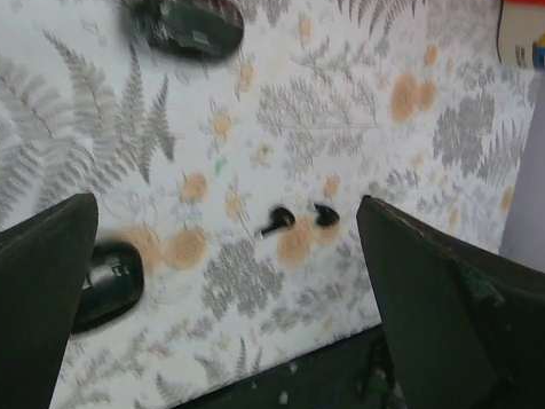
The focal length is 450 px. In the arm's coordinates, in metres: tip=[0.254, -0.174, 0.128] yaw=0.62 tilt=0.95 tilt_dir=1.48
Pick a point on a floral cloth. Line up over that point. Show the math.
Floral cloth: at (366, 85)
Going straight down, the gripper lands at: (85, 152)
Error right in the picture: about 0.242 m
Error up in the picture: about 0.025 m
Picture right, in the arm's axes = (cos(yaw), sin(yaw)) = (cos(0.62), sin(0.62)) = (0.814, 0.581)
Picture up, in the arm's axes = (-sin(yaw), cos(yaw)) = (-0.581, 0.814)
Move = error right * picture right + error up * picture up = 0.242 * (0.814, 0.581) + 0.025 * (-0.581, 0.814) = (0.182, 0.161) m
Target = tip + move = (0.254, -0.174) + (0.182, 0.161) = (0.436, -0.013) m
Distance to move = sqrt(0.182^2 + 0.161^2) = 0.243 m
Lined up to begin with (within 0.02 m)? 0.243 >= 0.02, so no
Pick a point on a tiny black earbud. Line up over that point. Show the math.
Tiny black earbud: at (328, 217)
Going straight down, the gripper lands at: (85, 152)
Error right in the picture: about 0.196 m
Error up in the picture: about -0.080 m
Picture right, in the arm's axes = (cos(yaw), sin(yaw)) = (cos(0.62), sin(0.62)) = (0.814, 0.581)
Picture up, in the arm's axes = (-sin(yaw), cos(yaw)) = (-0.581, 0.814)
Move = error right * picture right + error up * picture up = 0.196 * (0.814, 0.581) + (-0.080) * (-0.581, 0.814) = (0.206, 0.049) m
Target = tip + move = (0.254, -0.174) + (0.206, 0.049) = (0.460, -0.125) m
Distance to move = sqrt(0.206^2 + 0.049^2) = 0.212 m
Lined up to begin with (within 0.02 m)? 0.212 >= 0.02, so no
